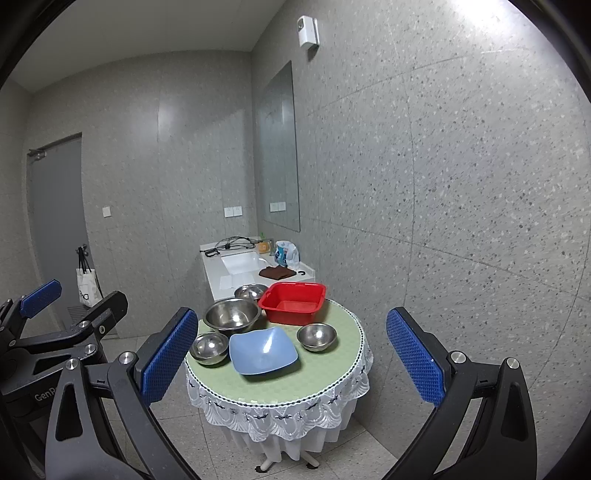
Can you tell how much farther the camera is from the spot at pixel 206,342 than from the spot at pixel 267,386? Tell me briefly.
The spot at pixel 206,342 is farther by 0.142 meters.

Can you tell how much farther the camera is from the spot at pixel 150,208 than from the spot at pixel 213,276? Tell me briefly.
The spot at pixel 150,208 is farther by 0.333 meters.

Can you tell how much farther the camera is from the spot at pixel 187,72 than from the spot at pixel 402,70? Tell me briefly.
The spot at pixel 187,72 is farther by 1.093 meters.

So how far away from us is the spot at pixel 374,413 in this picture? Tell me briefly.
It's 0.879 meters away.

